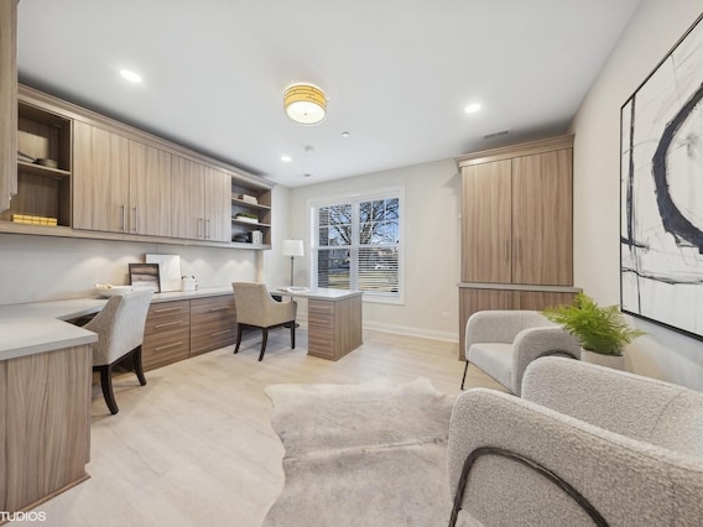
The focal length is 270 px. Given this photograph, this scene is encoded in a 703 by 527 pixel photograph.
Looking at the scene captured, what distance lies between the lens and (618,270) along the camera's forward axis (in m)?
1.88

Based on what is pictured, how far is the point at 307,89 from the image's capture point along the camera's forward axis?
2.10 m

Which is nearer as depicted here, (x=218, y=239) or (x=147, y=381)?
(x=147, y=381)

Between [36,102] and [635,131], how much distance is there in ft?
13.9

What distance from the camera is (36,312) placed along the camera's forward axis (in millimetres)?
1925

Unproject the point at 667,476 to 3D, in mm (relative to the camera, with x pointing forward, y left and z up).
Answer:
(531, -585, -398)

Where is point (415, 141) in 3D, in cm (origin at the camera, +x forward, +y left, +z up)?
(342, -78, 152)

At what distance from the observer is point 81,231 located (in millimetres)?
2379

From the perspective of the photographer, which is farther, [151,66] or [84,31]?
[151,66]

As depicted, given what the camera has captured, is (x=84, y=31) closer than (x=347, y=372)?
Yes

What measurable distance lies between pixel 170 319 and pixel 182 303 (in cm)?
21

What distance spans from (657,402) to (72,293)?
414 cm

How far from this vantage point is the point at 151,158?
2886 mm

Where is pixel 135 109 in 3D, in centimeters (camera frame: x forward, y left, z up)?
(255, 213, 151)

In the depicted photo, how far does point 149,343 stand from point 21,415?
1.65 metres

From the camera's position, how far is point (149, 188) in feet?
9.41

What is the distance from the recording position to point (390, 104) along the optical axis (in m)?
2.59

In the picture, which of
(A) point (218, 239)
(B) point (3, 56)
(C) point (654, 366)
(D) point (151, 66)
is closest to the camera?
(B) point (3, 56)

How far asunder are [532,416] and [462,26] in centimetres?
216

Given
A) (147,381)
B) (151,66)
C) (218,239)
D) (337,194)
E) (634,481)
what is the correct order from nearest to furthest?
(634,481)
(151,66)
(147,381)
(218,239)
(337,194)

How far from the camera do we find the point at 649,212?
1.44 metres

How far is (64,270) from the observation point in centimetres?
254

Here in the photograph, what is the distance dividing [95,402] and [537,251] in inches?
171
